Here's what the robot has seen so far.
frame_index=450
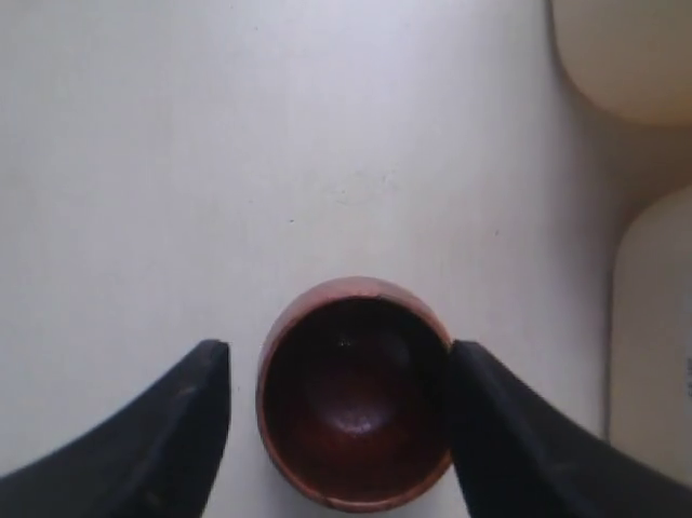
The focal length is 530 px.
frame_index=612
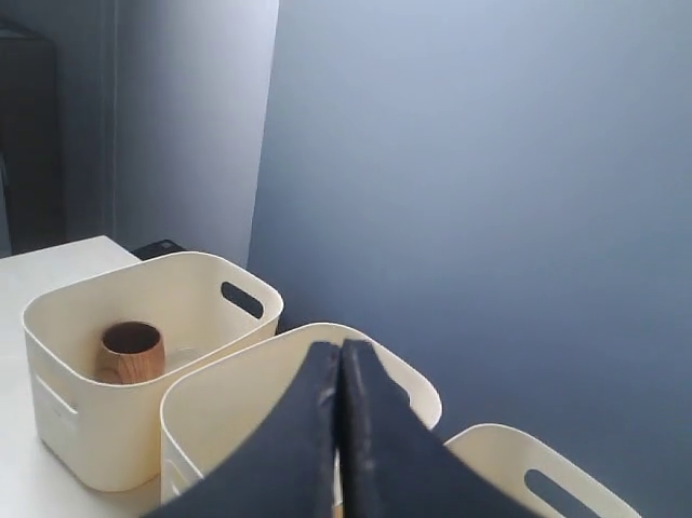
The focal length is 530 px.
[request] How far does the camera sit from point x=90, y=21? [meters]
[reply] around 1.431 metres
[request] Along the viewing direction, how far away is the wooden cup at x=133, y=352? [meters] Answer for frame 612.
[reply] around 0.617 metres
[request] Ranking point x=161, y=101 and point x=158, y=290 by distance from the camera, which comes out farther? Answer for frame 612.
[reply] point x=161, y=101
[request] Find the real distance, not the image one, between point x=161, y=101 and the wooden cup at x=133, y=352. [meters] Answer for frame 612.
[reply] around 0.885 metres
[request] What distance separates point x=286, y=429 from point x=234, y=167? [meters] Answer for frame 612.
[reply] around 1.174 metres
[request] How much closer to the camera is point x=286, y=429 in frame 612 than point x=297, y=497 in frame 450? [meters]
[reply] 0.154 metres
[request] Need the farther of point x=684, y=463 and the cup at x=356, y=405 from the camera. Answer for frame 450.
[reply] the cup at x=356, y=405
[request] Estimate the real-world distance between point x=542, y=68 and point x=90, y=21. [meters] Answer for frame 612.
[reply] around 1.232 metres
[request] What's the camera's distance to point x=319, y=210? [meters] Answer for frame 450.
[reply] around 0.250 metres
